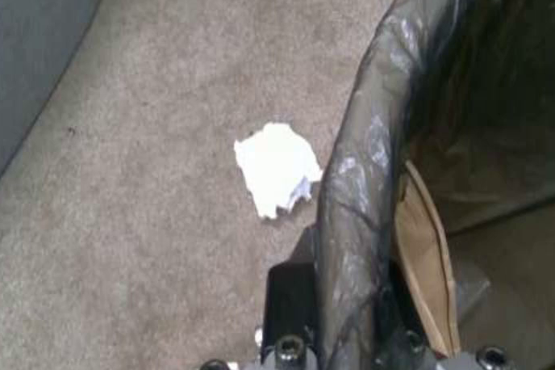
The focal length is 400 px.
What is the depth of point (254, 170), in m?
0.50
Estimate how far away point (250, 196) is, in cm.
50.3
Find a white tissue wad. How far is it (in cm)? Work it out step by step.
Pixel: (277, 166)
Endpoints: (261, 129), (295, 205)
Apparent size = √((295 - 261)² + (205 - 129)²) = 83 px
Physical size ≈ 10.6 cm
Depth = focal length × physical size / apparent size = 400 × 10.6 / 83 = 51.1 cm
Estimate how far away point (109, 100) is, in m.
0.56
